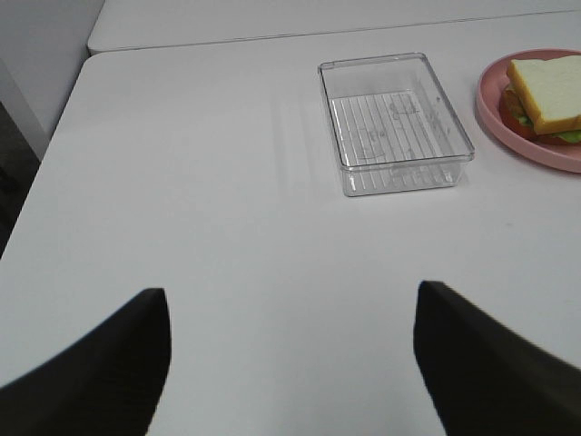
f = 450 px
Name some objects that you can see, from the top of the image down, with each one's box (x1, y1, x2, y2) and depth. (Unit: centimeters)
1. pink plate: [477, 49, 581, 173]; 57.4 cm
2. clear plastic basket: [319, 53, 474, 196]; 54.4 cm
3. sandwich: [499, 55, 581, 145]; 47.7 cm

